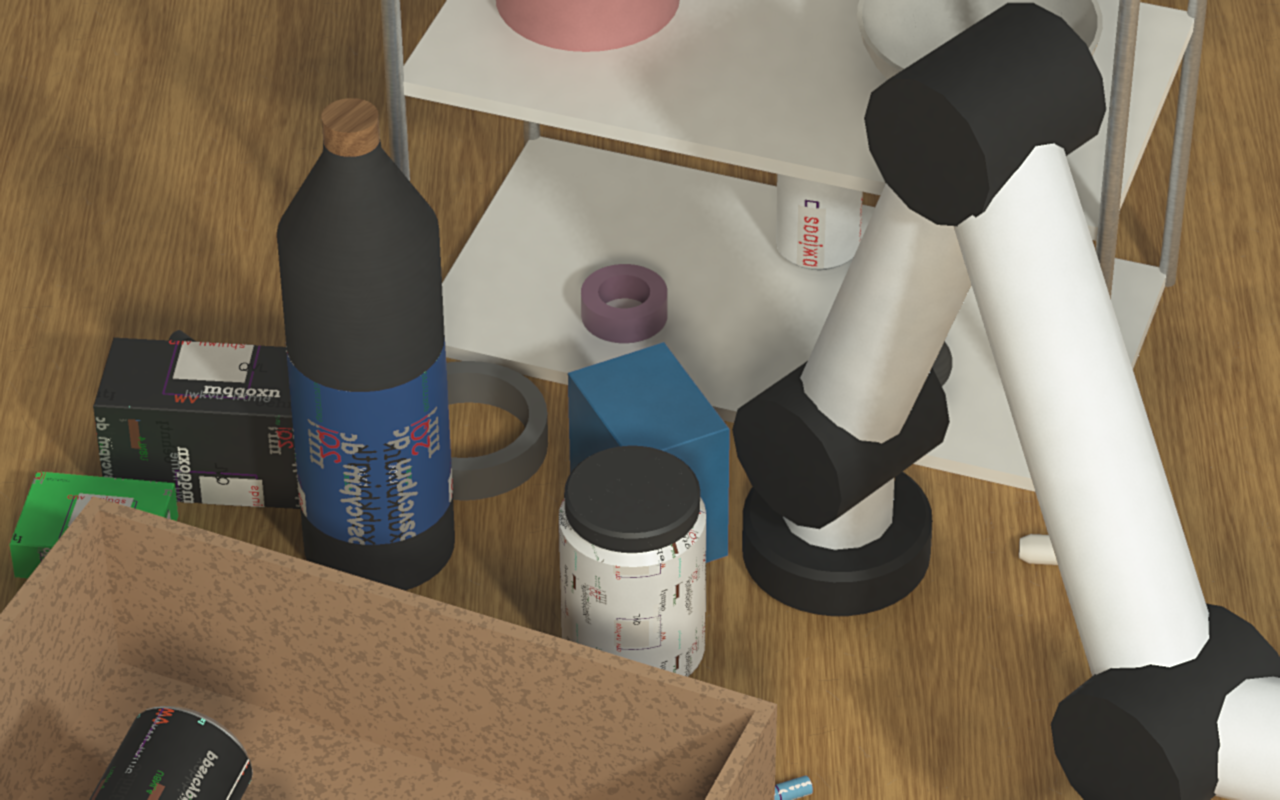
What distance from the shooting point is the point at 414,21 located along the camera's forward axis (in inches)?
103.67

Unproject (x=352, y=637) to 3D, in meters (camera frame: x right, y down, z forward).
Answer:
(-0.154, 0.127, 2.077)

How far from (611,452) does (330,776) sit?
0.234 m

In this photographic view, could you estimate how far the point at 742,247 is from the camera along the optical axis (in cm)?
243.5

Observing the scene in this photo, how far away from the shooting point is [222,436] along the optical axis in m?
2.237

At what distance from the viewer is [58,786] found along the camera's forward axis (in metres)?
2.104

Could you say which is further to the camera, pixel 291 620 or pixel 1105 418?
pixel 291 620

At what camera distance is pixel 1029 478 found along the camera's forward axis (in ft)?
7.462

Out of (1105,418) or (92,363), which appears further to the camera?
(92,363)

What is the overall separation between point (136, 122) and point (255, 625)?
0.555 metres

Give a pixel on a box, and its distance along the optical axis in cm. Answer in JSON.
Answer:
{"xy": [199, 420], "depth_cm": 223.1}

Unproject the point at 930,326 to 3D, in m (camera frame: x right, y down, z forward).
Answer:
(0.154, -0.039, 2.047)

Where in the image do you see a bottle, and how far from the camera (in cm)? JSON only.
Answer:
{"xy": [367, 360], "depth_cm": 210.0}

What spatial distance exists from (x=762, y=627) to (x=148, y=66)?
666mm

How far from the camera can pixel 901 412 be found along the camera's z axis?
83.46 inches

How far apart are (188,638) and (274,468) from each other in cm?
15.2

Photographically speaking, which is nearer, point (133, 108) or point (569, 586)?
point (569, 586)

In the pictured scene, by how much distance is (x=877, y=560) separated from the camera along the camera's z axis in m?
2.186

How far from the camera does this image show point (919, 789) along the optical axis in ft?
6.898
